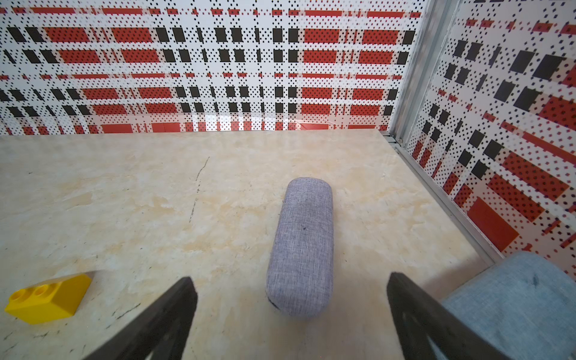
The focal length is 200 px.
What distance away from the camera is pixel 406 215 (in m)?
0.28

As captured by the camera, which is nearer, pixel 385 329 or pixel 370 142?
pixel 385 329

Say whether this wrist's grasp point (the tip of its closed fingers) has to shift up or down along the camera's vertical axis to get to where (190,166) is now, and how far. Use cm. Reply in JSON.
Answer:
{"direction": "up", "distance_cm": 6.7}

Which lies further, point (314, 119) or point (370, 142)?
point (314, 119)

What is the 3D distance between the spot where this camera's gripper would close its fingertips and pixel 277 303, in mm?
86

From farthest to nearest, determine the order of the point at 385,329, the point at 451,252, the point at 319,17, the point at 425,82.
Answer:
the point at 425,82 > the point at 319,17 > the point at 451,252 > the point at 385,329

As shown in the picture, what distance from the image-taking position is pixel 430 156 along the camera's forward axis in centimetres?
41.4

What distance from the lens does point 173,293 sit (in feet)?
0.26

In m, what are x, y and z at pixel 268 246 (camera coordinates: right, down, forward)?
(-0.025, 0.075, 0.236)

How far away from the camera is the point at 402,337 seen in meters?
0.09

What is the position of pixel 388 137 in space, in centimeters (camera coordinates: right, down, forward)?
(23.1, -8.6, 47.3)

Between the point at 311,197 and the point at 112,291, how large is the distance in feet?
0.72

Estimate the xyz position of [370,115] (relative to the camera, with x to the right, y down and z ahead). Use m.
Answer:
(0.191, -0.136, 0.479)

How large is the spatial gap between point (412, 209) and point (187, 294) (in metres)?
0.29

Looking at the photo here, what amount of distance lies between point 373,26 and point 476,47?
0.17 m

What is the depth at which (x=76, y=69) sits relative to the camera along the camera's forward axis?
0.41m

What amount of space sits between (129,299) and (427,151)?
0.52 metres

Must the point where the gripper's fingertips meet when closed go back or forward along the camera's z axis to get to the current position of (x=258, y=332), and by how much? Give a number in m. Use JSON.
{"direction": "forward", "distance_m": 0.078}

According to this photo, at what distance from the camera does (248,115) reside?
0.49 m

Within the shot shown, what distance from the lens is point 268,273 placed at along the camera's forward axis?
0.593ft

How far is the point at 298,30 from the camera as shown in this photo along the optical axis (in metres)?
0.39

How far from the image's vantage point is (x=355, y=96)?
0.46 meters

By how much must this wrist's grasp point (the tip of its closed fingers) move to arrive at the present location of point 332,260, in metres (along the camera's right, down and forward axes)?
(0.041, 0.024, 0.098)

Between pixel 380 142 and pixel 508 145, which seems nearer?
pixel 508 145

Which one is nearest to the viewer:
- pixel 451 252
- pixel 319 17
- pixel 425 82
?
pixel 451 252

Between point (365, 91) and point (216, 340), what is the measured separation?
18.77 inches

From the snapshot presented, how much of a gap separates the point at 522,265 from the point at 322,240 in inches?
7.07
